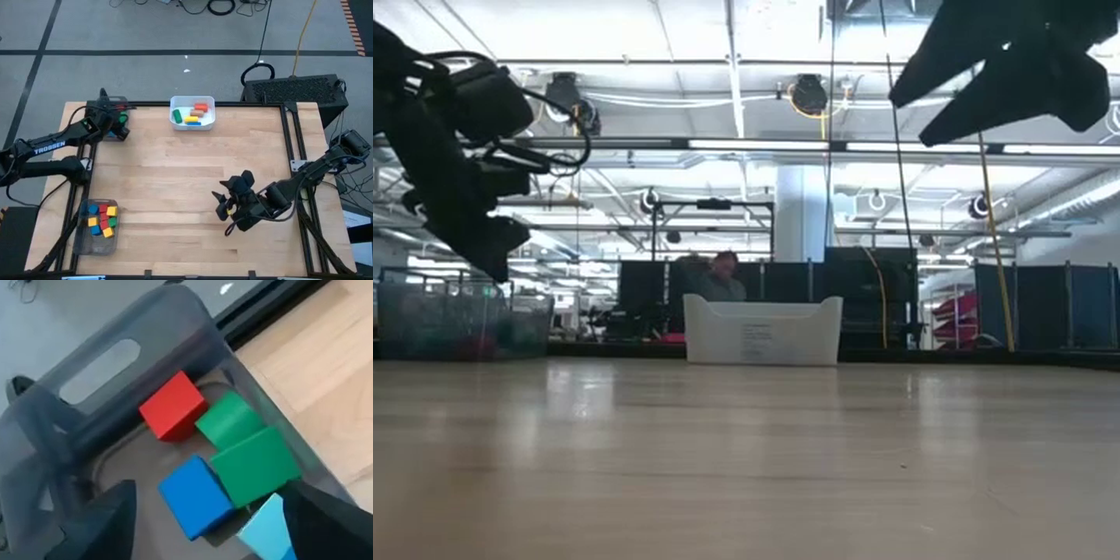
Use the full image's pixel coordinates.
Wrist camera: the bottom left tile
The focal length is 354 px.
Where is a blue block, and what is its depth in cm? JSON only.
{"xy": [197, 496], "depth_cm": 19.2}
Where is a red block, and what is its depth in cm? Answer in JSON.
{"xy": [174, 404], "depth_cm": 22.4}
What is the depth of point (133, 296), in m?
1.61
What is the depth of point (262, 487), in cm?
17.9
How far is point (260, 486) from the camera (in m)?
0.18
